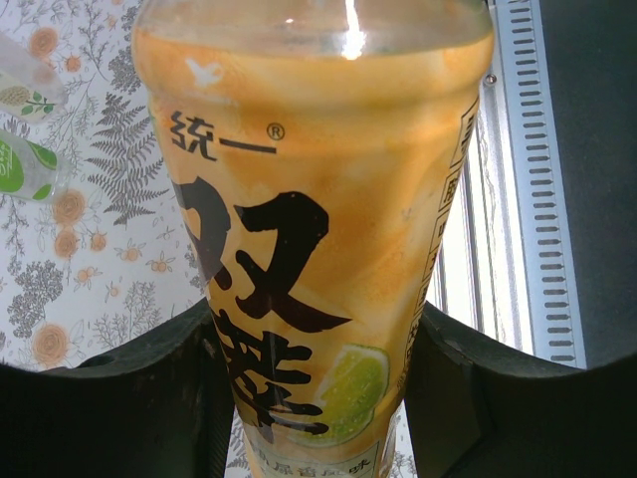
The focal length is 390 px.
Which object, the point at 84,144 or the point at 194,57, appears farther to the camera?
the point at 84,144

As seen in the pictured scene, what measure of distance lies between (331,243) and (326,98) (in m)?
0.023

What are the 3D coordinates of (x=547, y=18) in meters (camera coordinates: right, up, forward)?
(0.228, 0.217, 0.378)

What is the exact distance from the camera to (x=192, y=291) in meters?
0.390

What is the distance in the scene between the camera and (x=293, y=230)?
63mm

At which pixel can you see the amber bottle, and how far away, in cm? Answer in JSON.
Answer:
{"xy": [310, 250], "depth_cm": 6.5}

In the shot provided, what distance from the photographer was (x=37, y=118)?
17.30 inches

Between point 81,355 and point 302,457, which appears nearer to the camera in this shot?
point 302,457

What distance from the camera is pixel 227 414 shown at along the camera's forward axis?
112 mm

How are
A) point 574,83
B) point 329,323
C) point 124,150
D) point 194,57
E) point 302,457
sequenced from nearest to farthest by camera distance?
point 194,57
point 329,323
point 302,457
point 574,83
point 124,150

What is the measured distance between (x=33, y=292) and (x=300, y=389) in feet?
1.474

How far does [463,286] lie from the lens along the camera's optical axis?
1.152 ft

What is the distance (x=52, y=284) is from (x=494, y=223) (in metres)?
0.455

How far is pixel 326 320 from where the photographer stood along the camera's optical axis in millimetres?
74

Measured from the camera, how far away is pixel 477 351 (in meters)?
0.082

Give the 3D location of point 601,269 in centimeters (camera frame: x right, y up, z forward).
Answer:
(24.9, -2.6, 33.5)

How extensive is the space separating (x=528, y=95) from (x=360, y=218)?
0.389 meters

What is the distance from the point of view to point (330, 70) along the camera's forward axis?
0.050 meters
